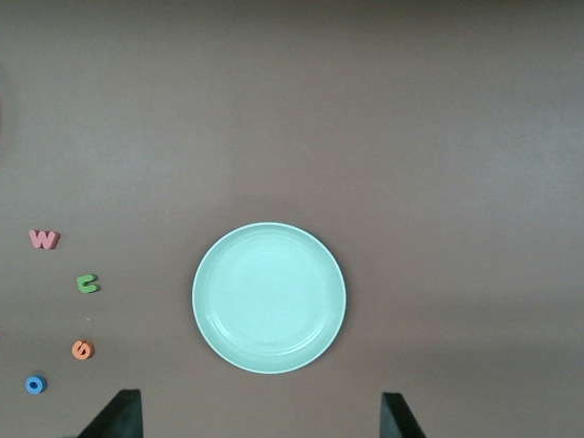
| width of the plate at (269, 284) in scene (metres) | 0.198 |
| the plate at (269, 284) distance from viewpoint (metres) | 0.542 |
